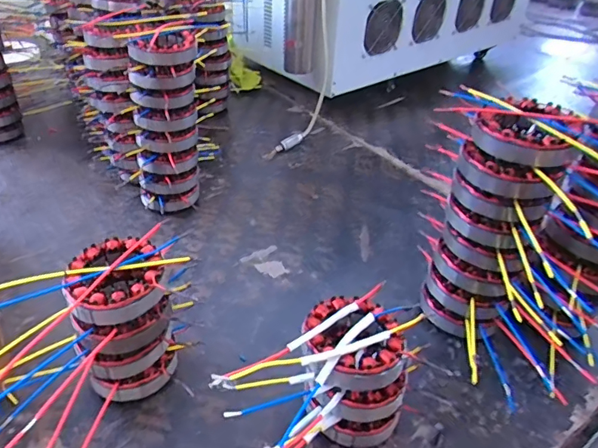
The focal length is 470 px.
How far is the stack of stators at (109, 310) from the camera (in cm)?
45.2
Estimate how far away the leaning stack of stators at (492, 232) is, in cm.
49.4
